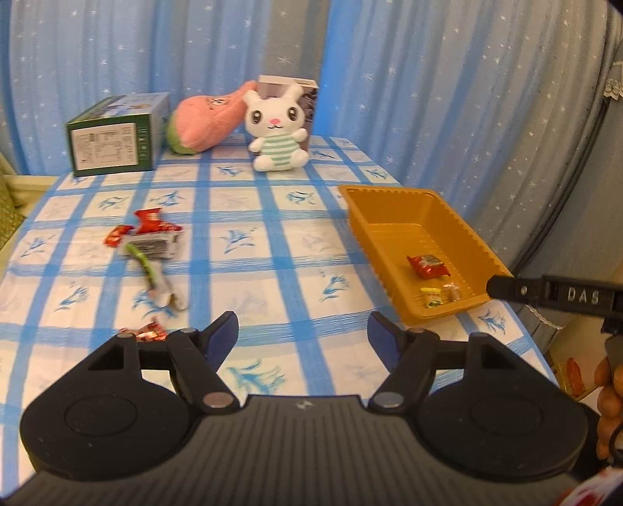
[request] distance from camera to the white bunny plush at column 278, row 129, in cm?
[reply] around 56.3 cm
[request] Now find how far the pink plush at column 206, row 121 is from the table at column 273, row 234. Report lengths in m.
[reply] around 0.333 m
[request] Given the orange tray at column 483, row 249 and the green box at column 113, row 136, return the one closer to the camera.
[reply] the orange tray
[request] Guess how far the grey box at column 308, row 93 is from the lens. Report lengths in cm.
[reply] around 59.6 cm
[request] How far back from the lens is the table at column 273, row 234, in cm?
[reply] around 45.7 cm
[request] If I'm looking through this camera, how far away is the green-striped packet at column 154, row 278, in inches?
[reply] around 12.4 in
